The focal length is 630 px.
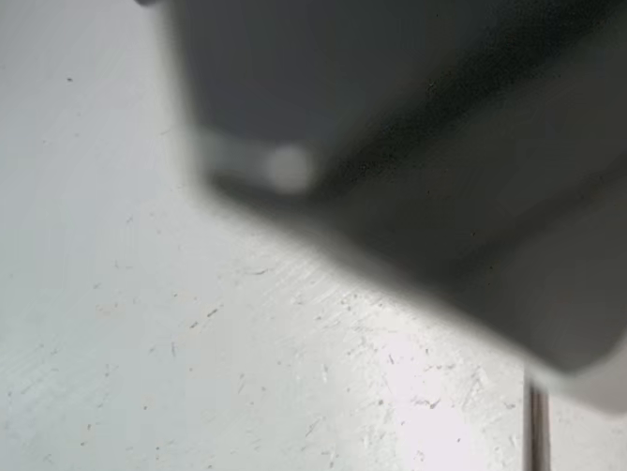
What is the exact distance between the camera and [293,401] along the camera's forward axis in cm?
18.7

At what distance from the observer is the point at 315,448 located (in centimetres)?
17.9

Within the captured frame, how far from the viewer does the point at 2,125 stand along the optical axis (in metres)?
0.31

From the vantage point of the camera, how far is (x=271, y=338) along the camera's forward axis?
19.8cm

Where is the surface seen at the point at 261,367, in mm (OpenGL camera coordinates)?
(-13, -37, -197)

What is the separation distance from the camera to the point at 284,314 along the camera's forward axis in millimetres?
197

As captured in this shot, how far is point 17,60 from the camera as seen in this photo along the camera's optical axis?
0.32 meters

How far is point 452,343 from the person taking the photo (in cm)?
16.2

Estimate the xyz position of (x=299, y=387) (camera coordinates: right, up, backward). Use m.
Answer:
(-0.002, -0.041, -0.187)

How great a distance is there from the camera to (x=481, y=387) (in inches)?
6.05

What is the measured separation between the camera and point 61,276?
26.2 centimetres

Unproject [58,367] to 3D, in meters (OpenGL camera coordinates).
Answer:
(-0.080, -0.043, -0.250)
